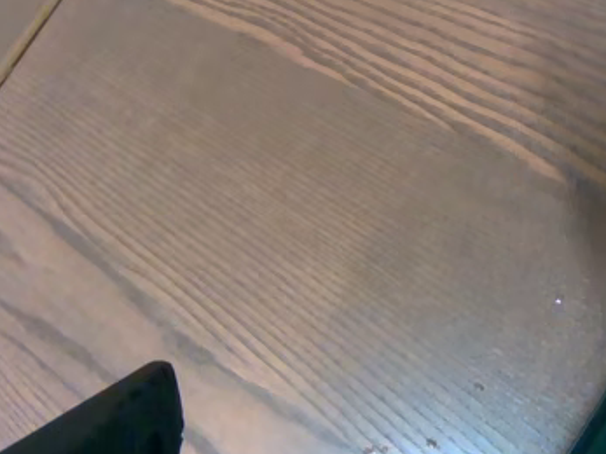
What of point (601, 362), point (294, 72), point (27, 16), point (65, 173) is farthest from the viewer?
point (27, 16)

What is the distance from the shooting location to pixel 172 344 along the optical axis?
0.38m

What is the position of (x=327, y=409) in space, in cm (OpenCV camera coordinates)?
(1.5, 10.1, 32.3)

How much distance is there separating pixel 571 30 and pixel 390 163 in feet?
0.44

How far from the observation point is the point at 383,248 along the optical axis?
12.99 inches

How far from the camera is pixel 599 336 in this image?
26.5 centimetres

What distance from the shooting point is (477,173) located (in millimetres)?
314

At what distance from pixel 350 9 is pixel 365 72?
53mm

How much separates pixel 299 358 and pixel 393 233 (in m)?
0.09

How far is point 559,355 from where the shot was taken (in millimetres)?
272

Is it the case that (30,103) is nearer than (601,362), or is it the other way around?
(601,362)

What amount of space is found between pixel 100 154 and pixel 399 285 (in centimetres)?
25.7

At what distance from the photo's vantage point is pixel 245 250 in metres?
0.37

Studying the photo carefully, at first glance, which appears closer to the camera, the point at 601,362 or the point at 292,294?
the point at 601,362

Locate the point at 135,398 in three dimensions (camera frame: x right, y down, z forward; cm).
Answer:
(-2.3, 2.4, 8.8)

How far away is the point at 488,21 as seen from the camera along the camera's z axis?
13.16 inches

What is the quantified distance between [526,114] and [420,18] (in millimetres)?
101

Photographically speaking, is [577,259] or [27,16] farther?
[27,16]

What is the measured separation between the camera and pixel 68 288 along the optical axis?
1.415ft

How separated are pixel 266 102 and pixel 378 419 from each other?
0.716ft

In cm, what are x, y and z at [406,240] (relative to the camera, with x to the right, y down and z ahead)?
(6.0, 0.8, 32.5)

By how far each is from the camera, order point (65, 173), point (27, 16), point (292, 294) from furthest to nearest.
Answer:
point (27, 16) → point (65, 173) → point (292, 294)

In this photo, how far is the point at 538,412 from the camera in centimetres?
27.1
